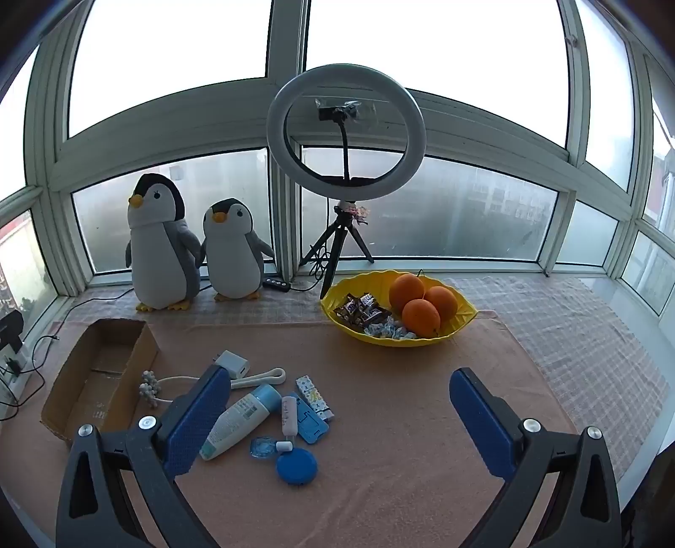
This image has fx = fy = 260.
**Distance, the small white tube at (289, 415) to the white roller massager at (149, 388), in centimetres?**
22.2

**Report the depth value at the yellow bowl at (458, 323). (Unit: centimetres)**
47.9

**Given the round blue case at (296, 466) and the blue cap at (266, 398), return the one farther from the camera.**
blue cap

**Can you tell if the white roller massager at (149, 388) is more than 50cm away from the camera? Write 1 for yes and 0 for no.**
0

